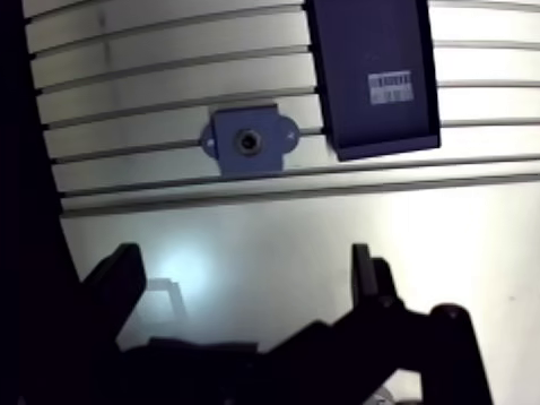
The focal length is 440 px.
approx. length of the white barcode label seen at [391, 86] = 5.0 centimeters
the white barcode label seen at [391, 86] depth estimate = 49.1 centimeters
